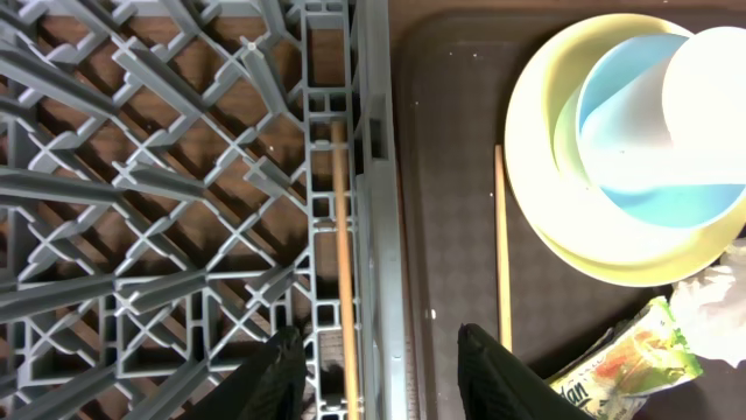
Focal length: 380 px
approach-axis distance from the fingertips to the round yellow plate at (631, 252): 15.1 cm
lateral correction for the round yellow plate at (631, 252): right
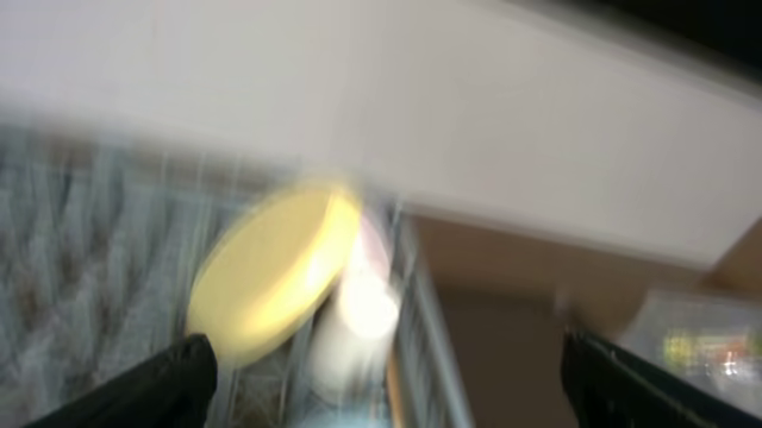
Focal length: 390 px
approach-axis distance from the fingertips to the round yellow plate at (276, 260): 17.8 cm
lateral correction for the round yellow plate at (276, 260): left
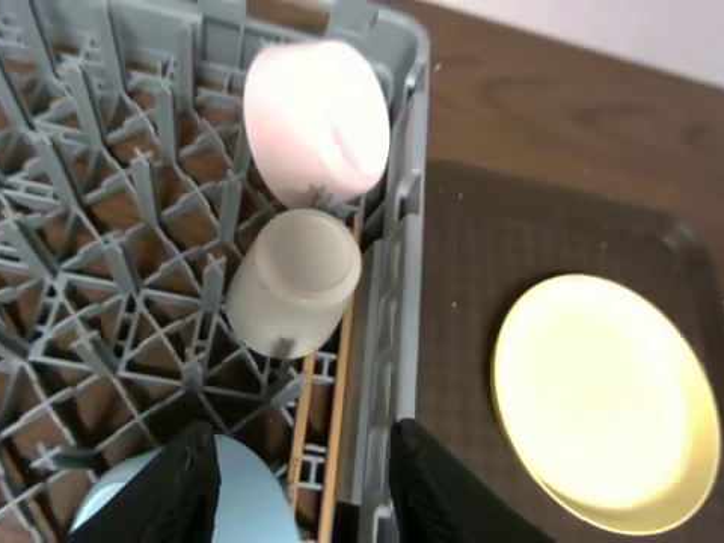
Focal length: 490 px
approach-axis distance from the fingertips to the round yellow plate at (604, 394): 22.5 cm
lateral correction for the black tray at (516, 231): right
